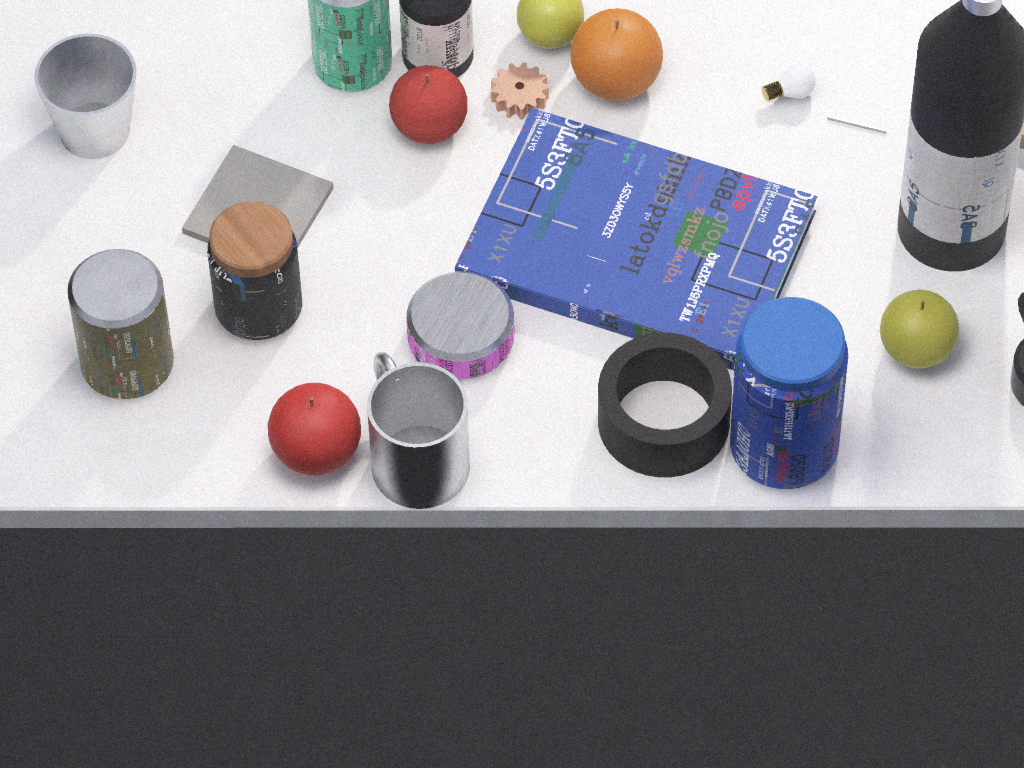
more distant of the book seen at (635,234) / the spot at (841,674): The spot at (841,674)
d(the book seen at (635,234), the bulb seen at (791,83)): 20 centimetres
measured distance the can seen at (461,324) to the spot at (443,18): 27 centimetres
range the spot at (392,414) to the mug seen at (417,433): 3 centimetres
camera-to-spot at (905,203) distance: 330 centimetres
the spot at (392,414) range from camera: 322 centimetres
